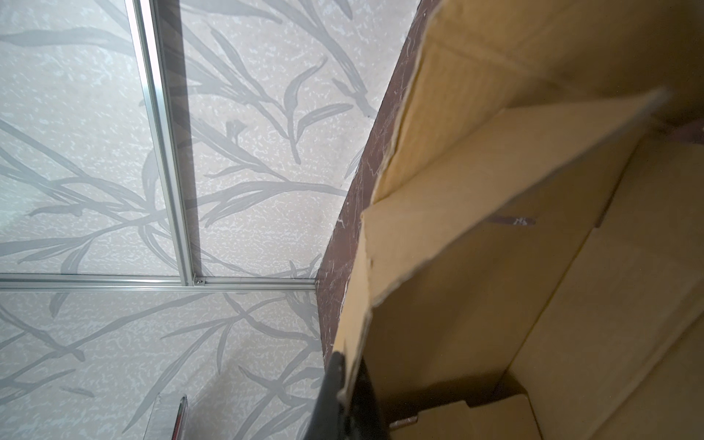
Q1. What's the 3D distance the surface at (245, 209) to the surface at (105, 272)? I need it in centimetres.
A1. roughly 45.1 centimetres

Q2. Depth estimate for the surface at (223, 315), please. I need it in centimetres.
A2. 76.3 centimetres, roughly.

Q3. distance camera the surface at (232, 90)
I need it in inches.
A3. I'd say 18.0 inches.

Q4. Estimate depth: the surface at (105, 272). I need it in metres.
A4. Its depth is about 0.699 metres.

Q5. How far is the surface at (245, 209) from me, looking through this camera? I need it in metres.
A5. 0.645 metres from the camera.

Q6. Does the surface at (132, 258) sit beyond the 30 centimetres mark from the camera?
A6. Yes

